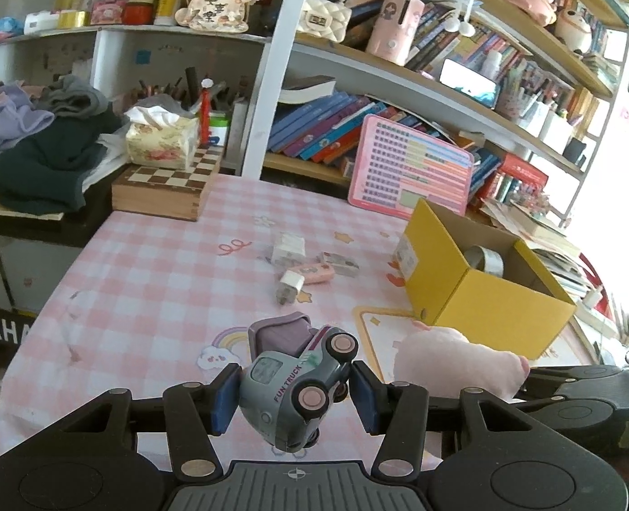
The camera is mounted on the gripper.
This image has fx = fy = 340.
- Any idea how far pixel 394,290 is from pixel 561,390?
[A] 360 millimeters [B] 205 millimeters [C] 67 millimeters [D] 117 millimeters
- A
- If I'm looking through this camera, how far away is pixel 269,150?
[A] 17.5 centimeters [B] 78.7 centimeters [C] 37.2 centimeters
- B
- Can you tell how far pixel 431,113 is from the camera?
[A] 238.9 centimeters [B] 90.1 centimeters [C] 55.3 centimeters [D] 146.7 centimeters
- B
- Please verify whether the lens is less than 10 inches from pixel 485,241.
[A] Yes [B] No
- B
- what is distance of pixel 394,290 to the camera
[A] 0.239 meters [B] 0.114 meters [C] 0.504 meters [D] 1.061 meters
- C
